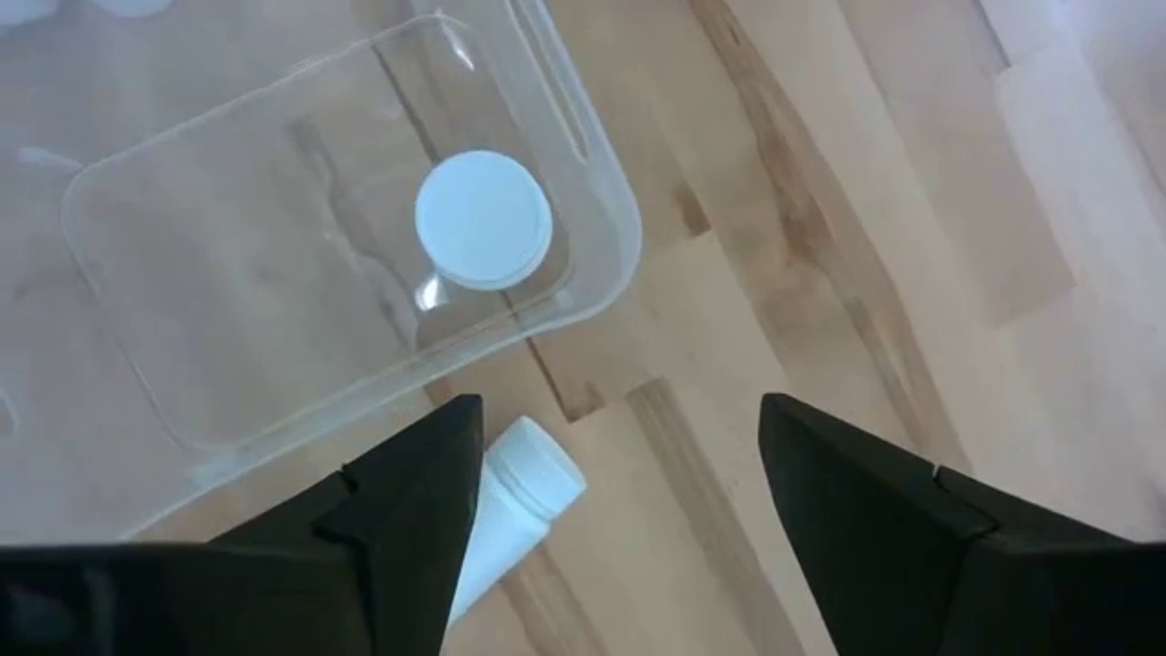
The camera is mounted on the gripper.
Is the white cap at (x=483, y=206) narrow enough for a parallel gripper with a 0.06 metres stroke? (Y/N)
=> Y
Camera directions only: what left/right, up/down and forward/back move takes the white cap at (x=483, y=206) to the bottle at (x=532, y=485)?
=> Right 0.010 metres, then down 0.087 metres, then forward 0.043 metres
